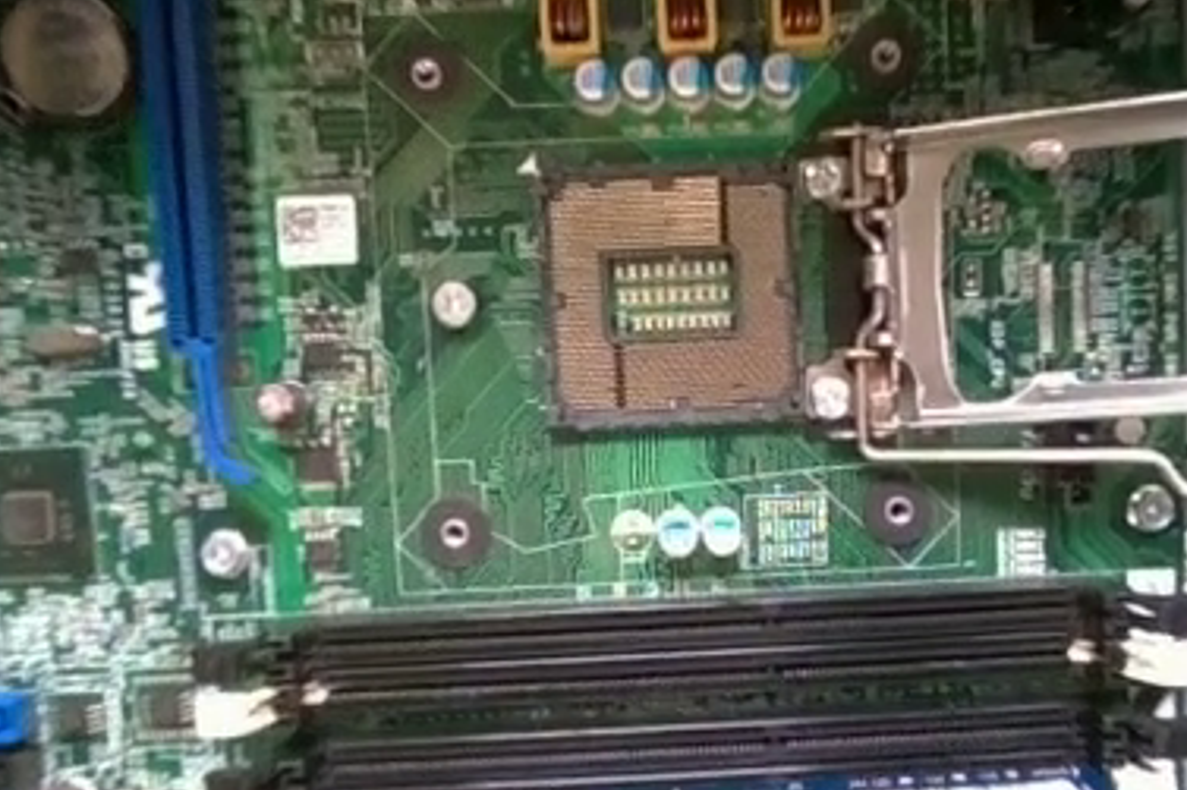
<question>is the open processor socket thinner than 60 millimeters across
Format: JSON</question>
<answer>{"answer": true}</answer>
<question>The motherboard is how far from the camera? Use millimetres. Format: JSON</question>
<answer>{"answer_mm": 209}</answer>
